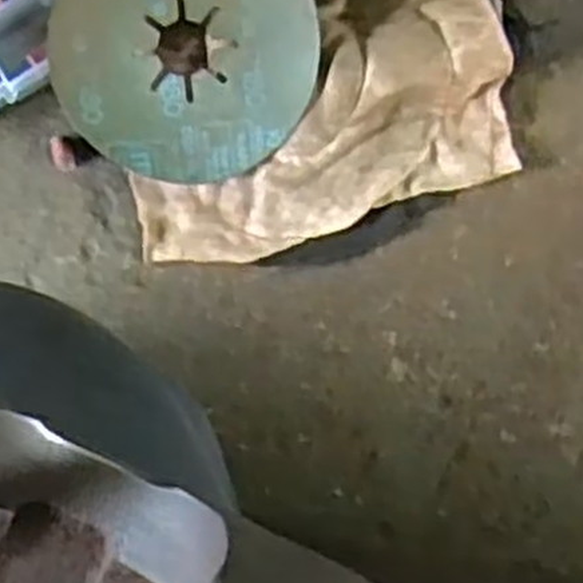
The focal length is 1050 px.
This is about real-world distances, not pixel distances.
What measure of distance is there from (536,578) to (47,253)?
24.6cm

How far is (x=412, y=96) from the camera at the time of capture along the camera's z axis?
1.487 feet

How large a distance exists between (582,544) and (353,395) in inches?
4.37

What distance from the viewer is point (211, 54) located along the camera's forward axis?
44.5 cm

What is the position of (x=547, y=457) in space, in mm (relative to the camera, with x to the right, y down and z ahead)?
(105, 69, 440)

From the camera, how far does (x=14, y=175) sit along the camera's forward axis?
44.8 centimetres

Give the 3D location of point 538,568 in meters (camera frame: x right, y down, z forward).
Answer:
(0.101, 0.114, 0.434)

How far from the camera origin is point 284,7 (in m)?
0.437

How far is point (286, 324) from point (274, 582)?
27.0 cm

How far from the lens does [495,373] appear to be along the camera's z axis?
44.4cm

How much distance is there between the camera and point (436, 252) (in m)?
0.452

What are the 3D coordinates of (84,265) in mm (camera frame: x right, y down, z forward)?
(-89, -11, 445)

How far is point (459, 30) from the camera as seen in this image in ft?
1.449

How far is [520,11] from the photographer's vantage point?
0.474m

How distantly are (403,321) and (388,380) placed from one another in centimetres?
2.6

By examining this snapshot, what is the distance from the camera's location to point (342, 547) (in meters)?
0.432

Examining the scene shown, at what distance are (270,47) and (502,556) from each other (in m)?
0.232

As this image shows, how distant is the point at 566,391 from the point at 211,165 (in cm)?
17.5
